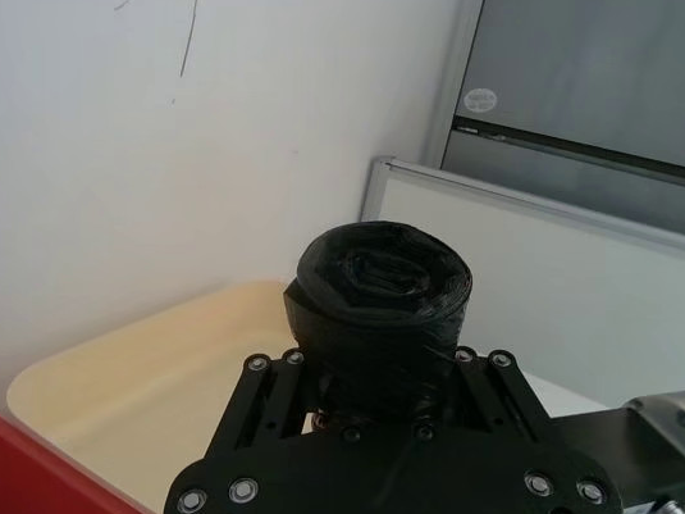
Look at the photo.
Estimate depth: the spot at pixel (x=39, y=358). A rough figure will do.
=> 44cm.
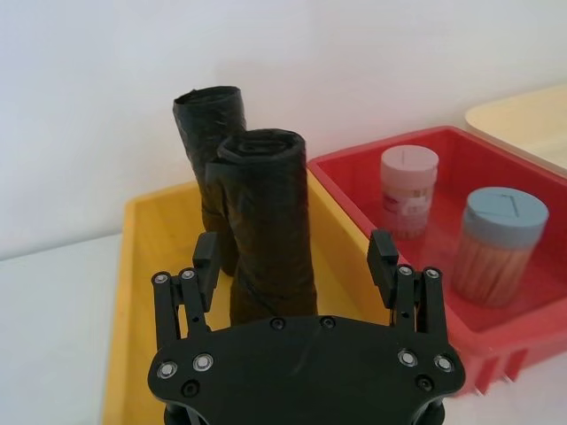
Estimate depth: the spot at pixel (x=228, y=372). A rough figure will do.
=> 11cm.
